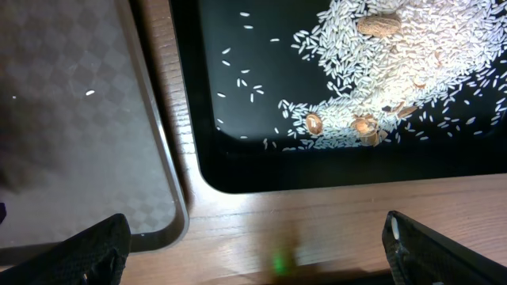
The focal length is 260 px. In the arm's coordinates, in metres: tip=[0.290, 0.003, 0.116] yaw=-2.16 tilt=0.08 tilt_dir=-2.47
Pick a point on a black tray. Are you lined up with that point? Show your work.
Black tray: pixel (242, 169)
Going straight down, the gripper lands at: (240, 115)
Offset right in the picture ≈ 0.000 m
Offset up in the picture ≈ -0.043 m
Picture right, in the arm's axes = (cos(yaw), sin(yaw)) = (cos(-2.16), sin(-2.16)) = (-0.556, -0.831)
Picture up, in the arm's axes = (-sin(yaw), cos(yaw)) = (0.831, -0.556)
Move = offset right × picture right + offset up × picture up = 0.000 × (-0.556, -0.831) + (-0.043) × (0.831, -0.556) = (-0.036, 0.024) m
Target = tip + move = (0.290, 0.003) + (-0.036, 0.024) = (0.254, 0.027) m
Distance to move = √((-0.036)² + 0.024²) = 0.043 m
Lined up (within 0.02 m)? 0.043 ≥ 0.02, so no
